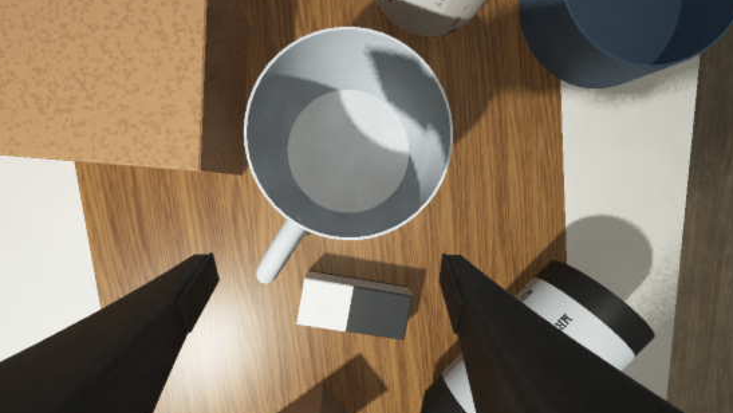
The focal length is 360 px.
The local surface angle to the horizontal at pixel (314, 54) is 87 degrees.
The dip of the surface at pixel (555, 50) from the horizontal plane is 89 degrees.
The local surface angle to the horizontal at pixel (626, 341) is 8 degrees.
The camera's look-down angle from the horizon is 86 degrees.
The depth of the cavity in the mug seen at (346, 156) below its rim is 0.07 metres.
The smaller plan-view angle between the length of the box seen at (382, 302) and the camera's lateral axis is 10 degrees.
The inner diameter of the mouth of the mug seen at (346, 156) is 0.09 metres.
